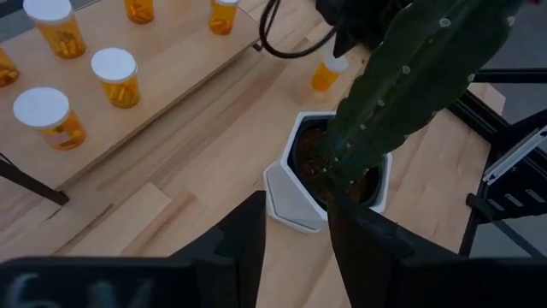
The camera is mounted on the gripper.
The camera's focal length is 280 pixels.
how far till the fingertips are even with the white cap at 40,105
0.173 m in the pointing direction.
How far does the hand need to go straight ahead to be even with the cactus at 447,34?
0.071 m more.
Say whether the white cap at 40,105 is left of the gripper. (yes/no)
Yes
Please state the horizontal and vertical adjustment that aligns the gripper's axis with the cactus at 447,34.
Move the gripper 0.086 m to the right and 0.067 m up.
